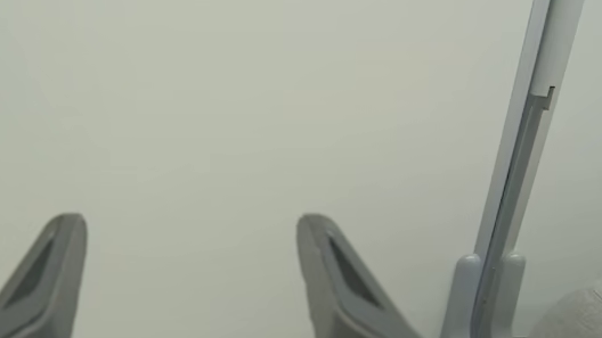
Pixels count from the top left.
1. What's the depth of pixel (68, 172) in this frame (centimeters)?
Close to 66 centimeters.
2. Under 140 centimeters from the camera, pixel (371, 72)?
yes
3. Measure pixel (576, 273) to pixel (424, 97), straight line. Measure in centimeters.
Straight line: 45 centimeters.
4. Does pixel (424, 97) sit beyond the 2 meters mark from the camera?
no
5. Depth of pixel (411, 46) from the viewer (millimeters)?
Somewhere near 767 millimeters.
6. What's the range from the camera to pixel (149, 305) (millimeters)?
Depth: 759 millimeters.
